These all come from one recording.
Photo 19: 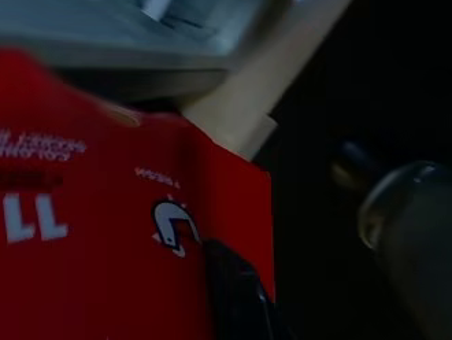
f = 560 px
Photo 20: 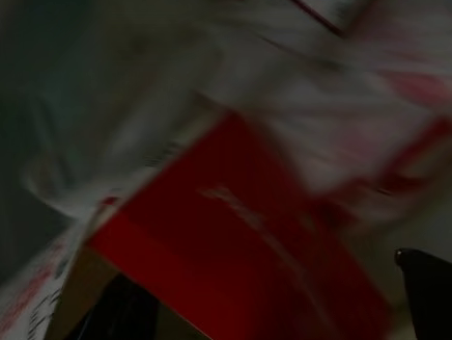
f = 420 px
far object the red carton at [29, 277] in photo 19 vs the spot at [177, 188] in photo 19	spot at [177, 188] in photo 19
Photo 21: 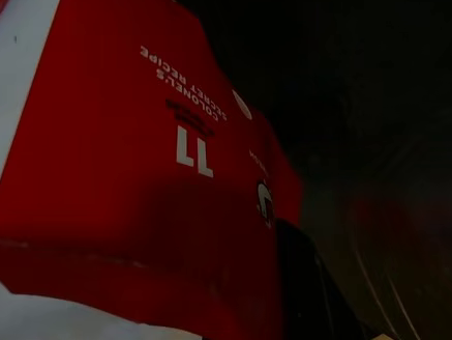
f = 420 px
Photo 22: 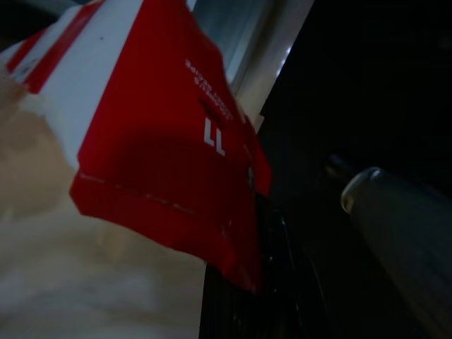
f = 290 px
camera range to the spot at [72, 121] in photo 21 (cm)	6.2
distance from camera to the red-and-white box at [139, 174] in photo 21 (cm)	6.4
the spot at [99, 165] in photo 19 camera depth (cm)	8.5
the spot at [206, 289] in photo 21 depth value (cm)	6.1
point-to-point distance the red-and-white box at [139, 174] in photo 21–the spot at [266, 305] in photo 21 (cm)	3.0
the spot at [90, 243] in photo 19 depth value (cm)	7.4
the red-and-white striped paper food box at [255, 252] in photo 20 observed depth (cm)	10.5
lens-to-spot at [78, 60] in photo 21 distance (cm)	7.0
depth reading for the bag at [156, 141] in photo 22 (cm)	6.5
